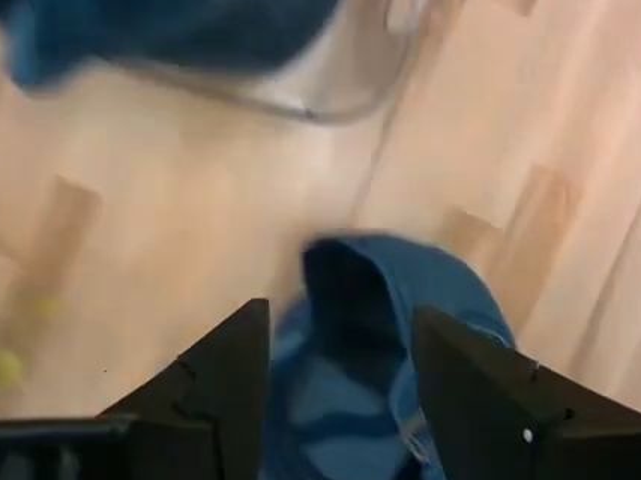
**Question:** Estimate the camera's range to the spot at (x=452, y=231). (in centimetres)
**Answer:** 31.7 cm.

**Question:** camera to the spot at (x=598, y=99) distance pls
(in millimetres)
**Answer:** 326 mm.

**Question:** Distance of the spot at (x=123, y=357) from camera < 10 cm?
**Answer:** No.

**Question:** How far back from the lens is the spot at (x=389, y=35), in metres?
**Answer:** 0.293 m.

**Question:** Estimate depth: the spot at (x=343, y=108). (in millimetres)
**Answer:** 293 mm.

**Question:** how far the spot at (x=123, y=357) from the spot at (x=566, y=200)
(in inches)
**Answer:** 11.9 in.

